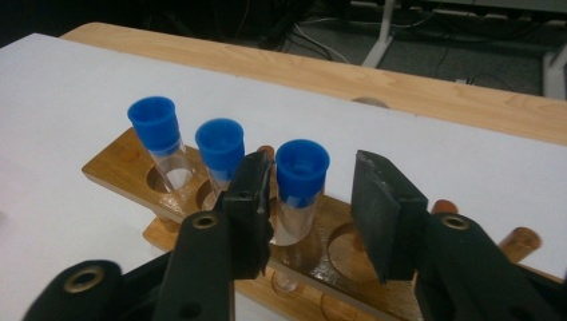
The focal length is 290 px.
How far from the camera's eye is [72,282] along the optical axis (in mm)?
55

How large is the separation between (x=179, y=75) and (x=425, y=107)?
287mm

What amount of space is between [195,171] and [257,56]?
31.5 centimetres

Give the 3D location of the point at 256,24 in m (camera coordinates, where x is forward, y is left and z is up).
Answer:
(1.499, 0.139, 0.700)

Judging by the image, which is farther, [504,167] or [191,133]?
[191,133]

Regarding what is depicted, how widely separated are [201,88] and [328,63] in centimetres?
16.8

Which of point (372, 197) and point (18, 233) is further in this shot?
point (18, 233)

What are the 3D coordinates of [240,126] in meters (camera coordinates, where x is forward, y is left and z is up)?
(0.101, 0.015, 0.012)

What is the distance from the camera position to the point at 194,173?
13.5 centimetres

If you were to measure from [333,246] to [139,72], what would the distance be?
359mm

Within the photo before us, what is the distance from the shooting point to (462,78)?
4.352 ft

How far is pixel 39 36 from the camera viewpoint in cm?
46.7

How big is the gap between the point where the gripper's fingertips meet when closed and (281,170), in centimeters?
3.9

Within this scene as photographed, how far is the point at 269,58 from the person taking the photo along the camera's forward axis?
407mm

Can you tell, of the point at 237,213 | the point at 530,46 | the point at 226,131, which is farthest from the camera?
the point at 530,46

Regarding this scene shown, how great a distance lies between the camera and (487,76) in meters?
1.322

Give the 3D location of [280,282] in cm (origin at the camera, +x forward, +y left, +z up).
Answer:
(16.8, 0.2, -7.1)

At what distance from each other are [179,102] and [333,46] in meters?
1.491

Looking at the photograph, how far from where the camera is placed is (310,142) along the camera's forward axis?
83mm

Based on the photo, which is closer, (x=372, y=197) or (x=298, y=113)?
(x=372, y=197)

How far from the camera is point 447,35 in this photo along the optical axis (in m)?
1.589

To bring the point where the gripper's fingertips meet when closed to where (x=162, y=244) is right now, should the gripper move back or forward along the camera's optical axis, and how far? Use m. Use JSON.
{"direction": "forward", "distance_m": 0.080}

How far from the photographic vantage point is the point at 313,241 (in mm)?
109

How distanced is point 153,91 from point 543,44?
1.896 metres

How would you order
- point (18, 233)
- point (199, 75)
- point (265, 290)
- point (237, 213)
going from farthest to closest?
1. point (199, 75)
2. point (18, 233)
3. point (265, 290)
4. point (237, 213)

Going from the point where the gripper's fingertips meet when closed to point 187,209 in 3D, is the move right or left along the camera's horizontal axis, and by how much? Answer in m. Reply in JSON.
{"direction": "left", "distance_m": 0.049}

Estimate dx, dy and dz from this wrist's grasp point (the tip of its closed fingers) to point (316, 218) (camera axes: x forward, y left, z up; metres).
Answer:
(0.002, -0.004, -0.016)
